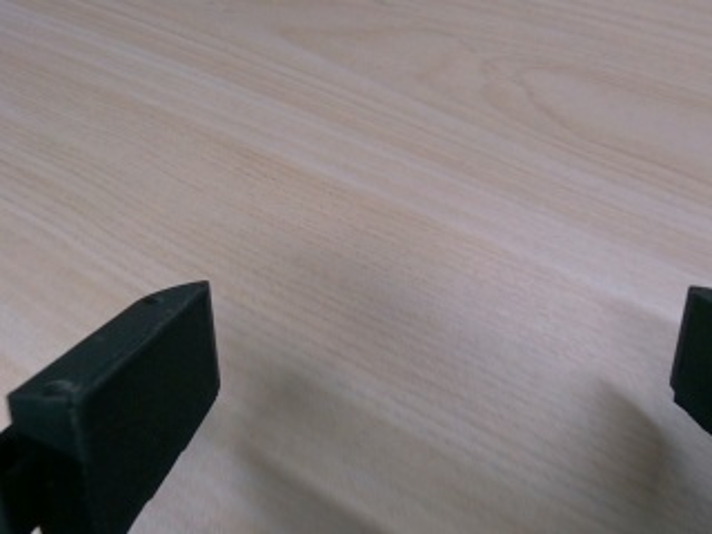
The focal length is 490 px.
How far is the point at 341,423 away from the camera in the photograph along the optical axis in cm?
10.4

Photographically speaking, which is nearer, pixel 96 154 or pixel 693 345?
pixel 693 345

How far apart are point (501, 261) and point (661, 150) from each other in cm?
6.5

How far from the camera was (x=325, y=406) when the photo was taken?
0.107 m

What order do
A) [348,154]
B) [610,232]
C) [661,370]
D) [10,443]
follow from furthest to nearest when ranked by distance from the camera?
[348,154] → [610,232] → [661,370] → [10,443]

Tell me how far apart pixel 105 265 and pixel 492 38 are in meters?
0.145

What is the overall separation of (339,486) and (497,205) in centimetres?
8.1

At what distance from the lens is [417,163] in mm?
141

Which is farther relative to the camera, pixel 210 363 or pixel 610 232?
pixel 610 232

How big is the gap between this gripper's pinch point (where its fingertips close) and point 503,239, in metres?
0.028

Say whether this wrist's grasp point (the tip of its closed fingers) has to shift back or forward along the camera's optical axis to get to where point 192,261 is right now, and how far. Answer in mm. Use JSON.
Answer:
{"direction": "forward", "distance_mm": 19}

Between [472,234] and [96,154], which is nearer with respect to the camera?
[472,234]

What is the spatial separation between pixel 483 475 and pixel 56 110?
17.1cm

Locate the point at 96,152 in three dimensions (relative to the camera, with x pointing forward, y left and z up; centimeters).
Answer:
(15.5, 7.9, 3.5)

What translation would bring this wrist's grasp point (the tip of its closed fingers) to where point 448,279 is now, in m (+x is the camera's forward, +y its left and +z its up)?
(0.009, -0.004, 0.003)

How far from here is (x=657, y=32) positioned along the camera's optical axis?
164mm

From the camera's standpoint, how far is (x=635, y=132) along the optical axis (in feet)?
0.458

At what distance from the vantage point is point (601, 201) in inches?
5.02

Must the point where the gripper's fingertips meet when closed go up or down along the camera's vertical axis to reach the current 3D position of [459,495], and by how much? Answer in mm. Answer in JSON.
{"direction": "down", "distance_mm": 39}

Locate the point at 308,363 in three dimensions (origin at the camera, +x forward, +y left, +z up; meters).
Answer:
(0.112, 0.011, -0.022)

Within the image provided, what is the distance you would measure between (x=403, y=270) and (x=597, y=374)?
0.051m

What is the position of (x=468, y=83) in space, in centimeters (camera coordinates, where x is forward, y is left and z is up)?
(15.7, -3.7, 6.1)

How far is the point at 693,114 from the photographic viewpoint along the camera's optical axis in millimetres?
141

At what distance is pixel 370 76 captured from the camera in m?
0.163

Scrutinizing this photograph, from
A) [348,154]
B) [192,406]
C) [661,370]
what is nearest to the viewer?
[192,406]

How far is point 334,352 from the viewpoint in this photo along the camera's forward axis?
0.113 m

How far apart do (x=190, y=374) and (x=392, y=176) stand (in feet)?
0.270
